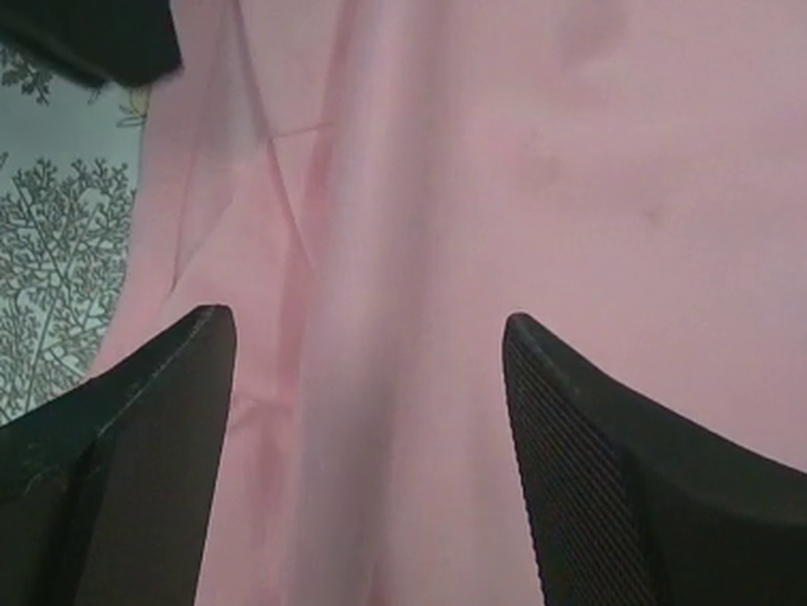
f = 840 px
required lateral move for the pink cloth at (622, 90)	Right.
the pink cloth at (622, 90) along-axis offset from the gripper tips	9cm.
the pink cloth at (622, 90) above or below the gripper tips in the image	Above.
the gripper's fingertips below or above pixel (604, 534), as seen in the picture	Above.
